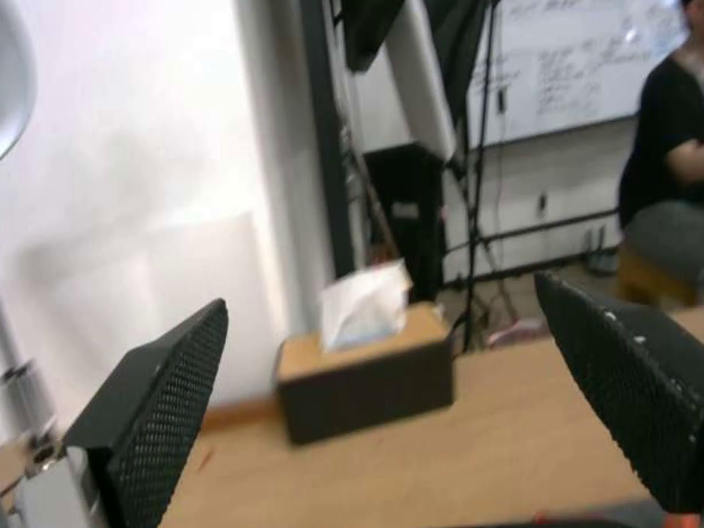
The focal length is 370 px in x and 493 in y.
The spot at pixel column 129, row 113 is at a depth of 493 mm.
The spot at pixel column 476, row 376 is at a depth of 541 mm.
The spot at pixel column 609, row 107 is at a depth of 2256 mm.
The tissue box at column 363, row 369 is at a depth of 468 mm.
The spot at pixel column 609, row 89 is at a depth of 2232 mm.
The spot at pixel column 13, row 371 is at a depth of 437 mm.
